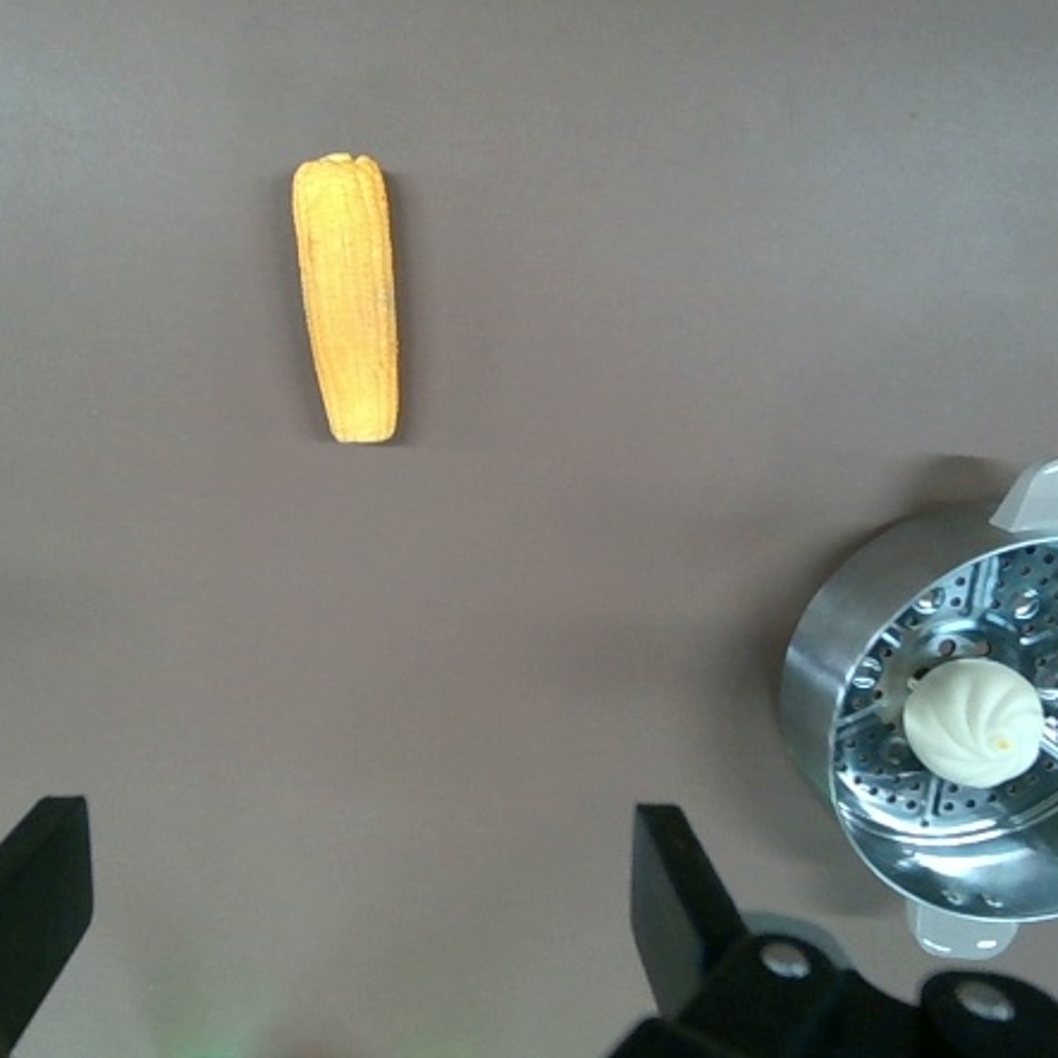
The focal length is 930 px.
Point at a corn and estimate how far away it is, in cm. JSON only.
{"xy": [337, 187], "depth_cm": 48.0}
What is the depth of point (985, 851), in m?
0.596
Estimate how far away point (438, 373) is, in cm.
54.4
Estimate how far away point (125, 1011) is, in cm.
65.0
